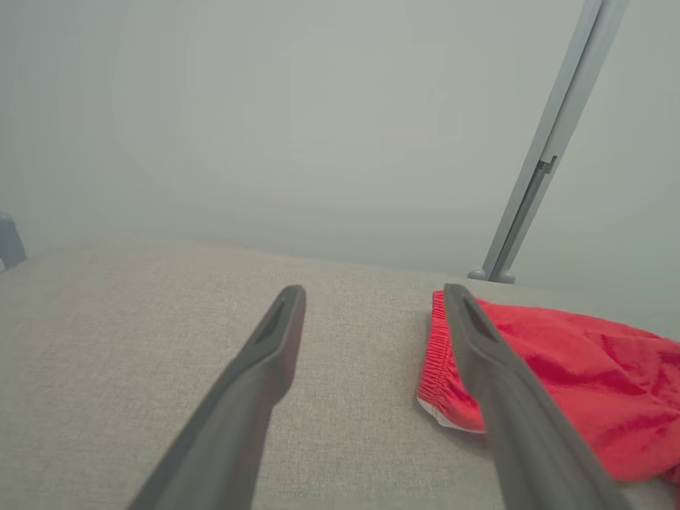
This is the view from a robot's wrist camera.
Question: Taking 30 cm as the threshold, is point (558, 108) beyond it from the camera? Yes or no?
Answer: yes

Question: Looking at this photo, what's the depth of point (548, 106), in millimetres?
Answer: about 574 mm

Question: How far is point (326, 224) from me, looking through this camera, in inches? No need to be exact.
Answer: about 27 in

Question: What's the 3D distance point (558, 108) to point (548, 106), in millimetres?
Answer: about 22 mm

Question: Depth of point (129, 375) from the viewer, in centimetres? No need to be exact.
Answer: about 25 cm

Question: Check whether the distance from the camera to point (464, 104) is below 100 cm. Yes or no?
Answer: yes

